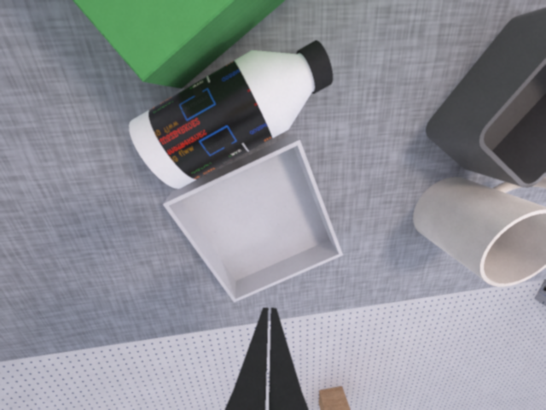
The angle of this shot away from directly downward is 25 degrees.
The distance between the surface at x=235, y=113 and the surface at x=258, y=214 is 11cm.
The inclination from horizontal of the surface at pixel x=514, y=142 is 90 degrees.
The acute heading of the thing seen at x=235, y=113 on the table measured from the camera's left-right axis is 27 degrees.
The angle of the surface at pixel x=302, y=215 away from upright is 90 degrees.
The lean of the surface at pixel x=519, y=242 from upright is 0 degrees.
